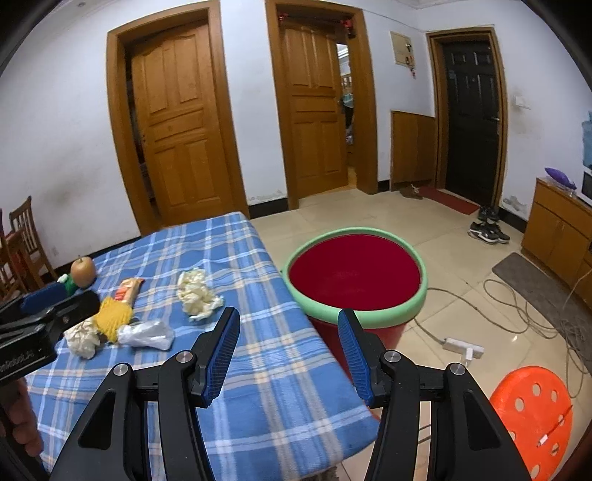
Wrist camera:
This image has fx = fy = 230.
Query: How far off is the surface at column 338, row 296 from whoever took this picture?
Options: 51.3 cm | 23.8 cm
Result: 51.3 cm
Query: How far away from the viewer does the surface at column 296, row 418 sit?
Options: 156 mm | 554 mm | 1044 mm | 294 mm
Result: 156 mm
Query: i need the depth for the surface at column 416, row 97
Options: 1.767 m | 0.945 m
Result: 1.767 m
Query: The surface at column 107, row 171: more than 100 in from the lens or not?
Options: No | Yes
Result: No
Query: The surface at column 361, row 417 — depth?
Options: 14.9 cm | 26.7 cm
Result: 14.9 cm
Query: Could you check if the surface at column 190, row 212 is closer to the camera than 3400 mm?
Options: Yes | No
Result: Yes
